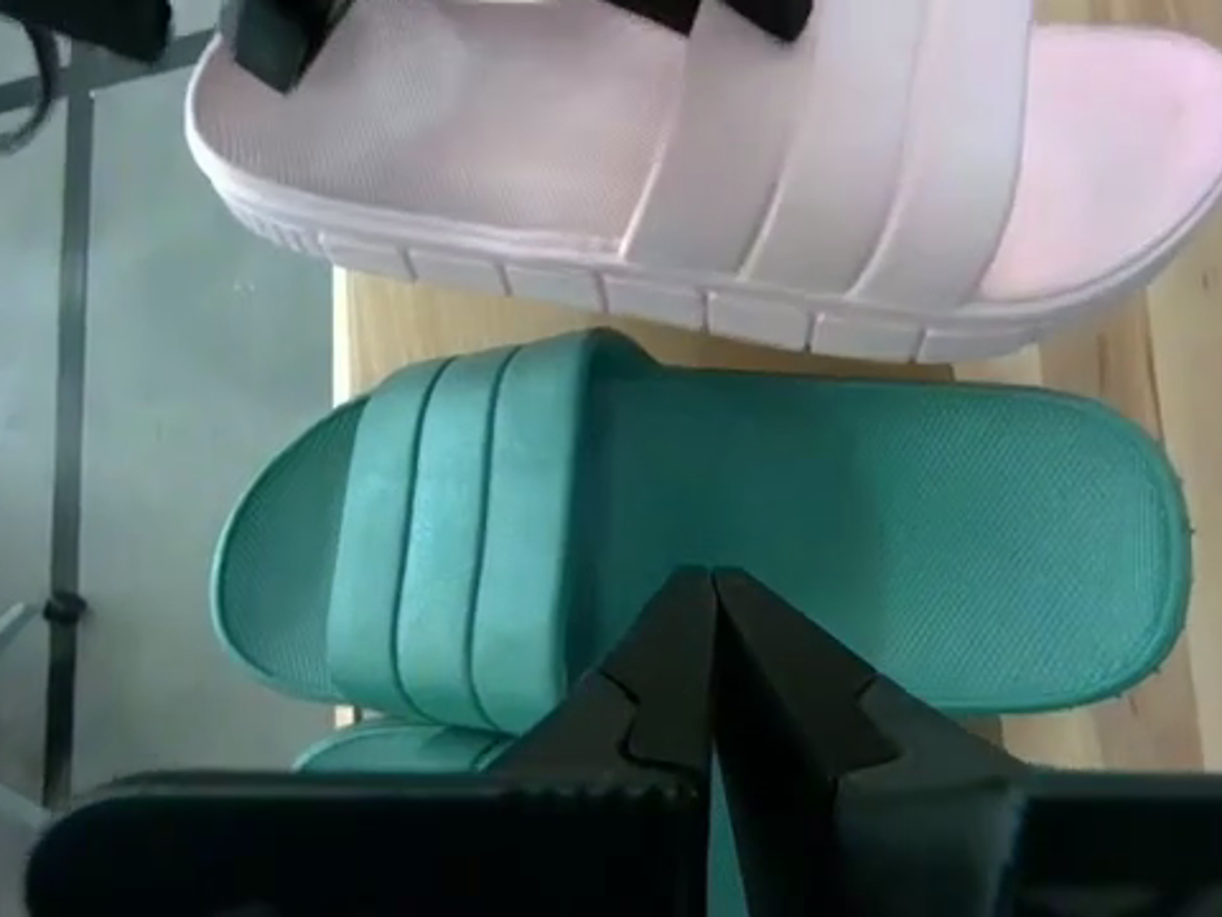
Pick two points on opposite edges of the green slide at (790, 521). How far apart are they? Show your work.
Actual size ≈ 25.3 cm
Opposite edges: (220, 545), (1182, 506)
Size in pixels = √((1182 − 220)² + (545 − 506)²) = 963 px
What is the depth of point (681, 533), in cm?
21.3
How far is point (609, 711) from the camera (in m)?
0.065
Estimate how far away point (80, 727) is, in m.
1.561
